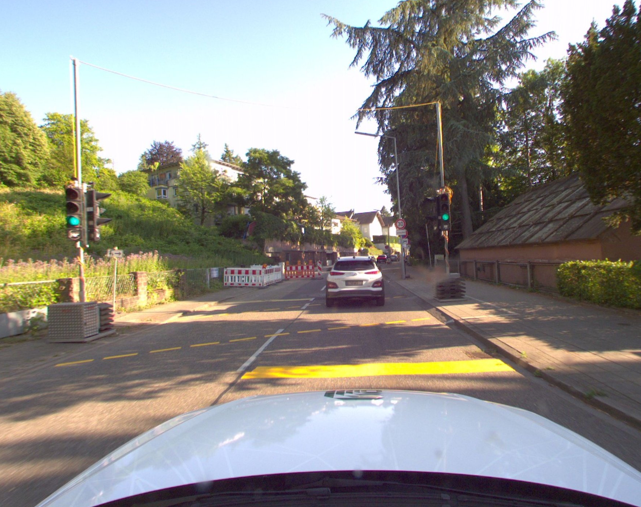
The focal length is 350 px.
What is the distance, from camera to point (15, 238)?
1894 centimetres

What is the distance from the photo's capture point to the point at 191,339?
7.52 metres

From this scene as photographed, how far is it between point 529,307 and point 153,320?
10.0 metres

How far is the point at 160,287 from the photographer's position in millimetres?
14054

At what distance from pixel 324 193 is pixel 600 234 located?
193 ft

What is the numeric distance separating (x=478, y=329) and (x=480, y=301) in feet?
12.4

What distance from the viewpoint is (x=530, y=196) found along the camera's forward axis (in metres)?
19.3

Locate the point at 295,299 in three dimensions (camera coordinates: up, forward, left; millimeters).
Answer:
(-1748, 13872, 932)

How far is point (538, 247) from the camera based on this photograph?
12768 millimetres

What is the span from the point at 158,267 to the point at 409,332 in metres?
11.3

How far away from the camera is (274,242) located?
38.9 m

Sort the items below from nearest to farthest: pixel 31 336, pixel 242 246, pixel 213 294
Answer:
pixel 31 336
pixel 213 294
pixel 242 246

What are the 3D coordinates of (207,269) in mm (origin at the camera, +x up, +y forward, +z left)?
(-817, 18219, 5633)

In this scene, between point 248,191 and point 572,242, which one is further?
point 248,191

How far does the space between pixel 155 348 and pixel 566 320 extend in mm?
8005

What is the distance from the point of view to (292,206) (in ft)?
143

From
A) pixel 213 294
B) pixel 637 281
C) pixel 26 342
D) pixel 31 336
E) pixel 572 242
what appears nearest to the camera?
pixel 637 281

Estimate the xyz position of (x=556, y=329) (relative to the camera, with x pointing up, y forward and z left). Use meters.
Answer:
(-1.35, 5.99, -4.22)

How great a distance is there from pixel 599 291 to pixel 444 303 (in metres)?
3.74

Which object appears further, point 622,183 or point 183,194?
point 183,194

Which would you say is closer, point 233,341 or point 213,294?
point 233,341

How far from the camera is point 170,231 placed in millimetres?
28943

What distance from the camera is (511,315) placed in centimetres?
741
